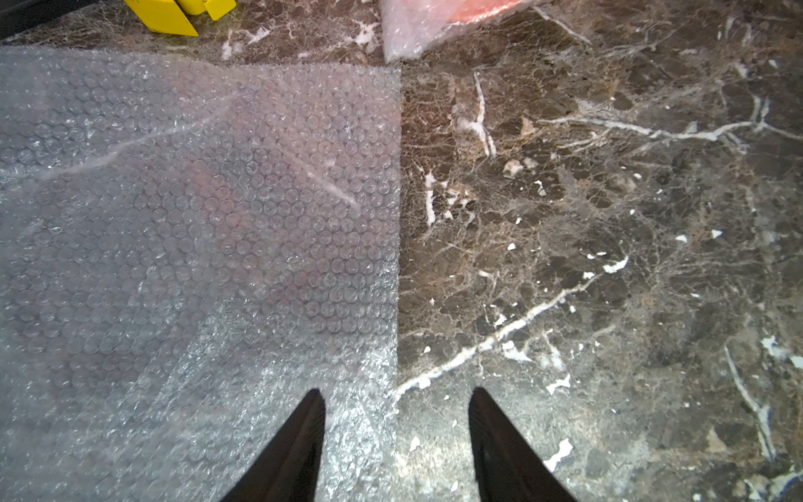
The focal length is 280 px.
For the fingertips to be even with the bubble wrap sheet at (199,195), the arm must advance 5.6 inches.
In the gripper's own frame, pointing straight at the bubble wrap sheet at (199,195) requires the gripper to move up.
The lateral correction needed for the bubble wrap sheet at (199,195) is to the left.
